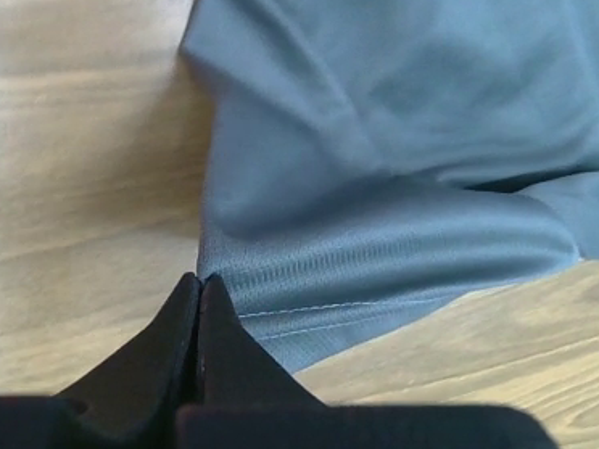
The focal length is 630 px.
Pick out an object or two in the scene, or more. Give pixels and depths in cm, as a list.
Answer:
- dark grey t-shirt (466,26): 23.9 cm

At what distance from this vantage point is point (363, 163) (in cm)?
24.3

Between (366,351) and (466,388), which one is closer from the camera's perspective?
(366,351)

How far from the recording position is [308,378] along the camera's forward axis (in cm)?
25.5

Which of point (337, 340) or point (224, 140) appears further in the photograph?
point (337, 340)

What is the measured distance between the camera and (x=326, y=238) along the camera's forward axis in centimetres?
22.2

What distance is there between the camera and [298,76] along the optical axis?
223mm

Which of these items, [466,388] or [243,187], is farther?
[466,388]

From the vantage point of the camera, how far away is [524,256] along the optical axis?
26.3cm

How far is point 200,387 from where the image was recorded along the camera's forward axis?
8.2cm

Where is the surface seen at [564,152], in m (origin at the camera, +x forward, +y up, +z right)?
(0.275, 0.030, 0.110)

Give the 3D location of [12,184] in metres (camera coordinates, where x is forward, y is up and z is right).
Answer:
(0.193, 0.013, -0.092)

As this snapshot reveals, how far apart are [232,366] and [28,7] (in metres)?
0.146

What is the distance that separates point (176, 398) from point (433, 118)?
0.633 ft

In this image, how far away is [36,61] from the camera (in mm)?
187

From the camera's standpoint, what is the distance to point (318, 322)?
0.789 ft

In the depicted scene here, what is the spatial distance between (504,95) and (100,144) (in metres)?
0.158

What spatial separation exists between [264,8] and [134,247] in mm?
92
